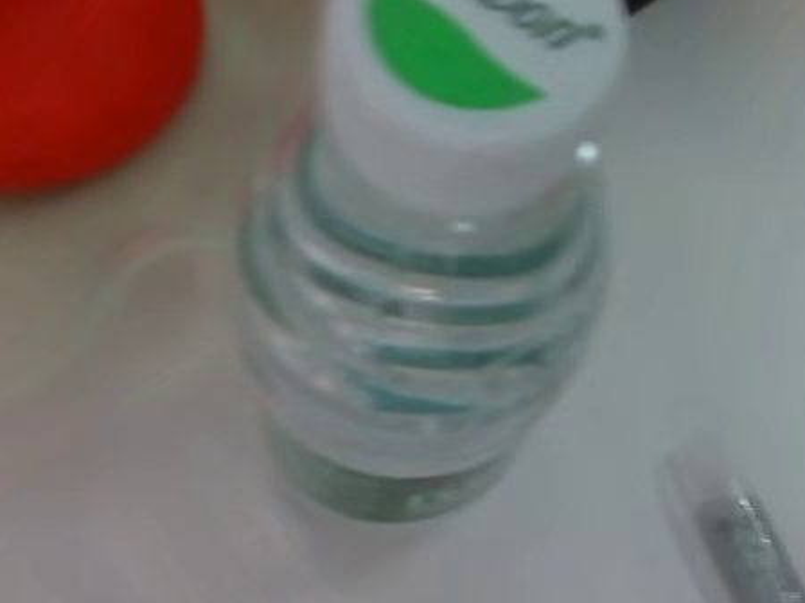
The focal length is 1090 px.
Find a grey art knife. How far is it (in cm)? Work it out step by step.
Location: (746, 546)
Edge pixels: (708, 560), (770, 520)
Size in pixels = √((770 - 708)² + (560 - 520)²) = 74 px
Physical size ≈ 1.9 cm
Depth = focal length · physical size / size in pixels = 1090 · 1.9 / 74 = 28.0 cm
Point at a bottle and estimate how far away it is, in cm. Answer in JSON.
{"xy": [441, 207], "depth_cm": 12.1}
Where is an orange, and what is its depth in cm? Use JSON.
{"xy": [79, 26], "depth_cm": 25.0}
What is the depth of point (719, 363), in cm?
29.1
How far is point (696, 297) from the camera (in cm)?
29.8
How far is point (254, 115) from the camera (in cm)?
29.5
